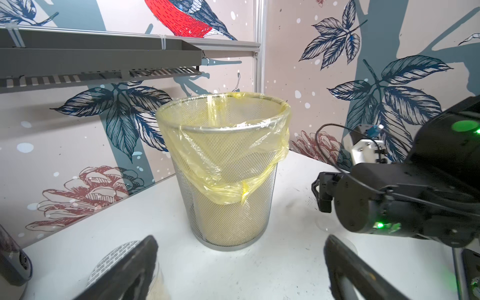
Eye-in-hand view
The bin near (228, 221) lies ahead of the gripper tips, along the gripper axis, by 17cm.
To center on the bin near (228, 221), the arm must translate left.
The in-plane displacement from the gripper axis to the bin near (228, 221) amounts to 2cm to the left and 18cm down.
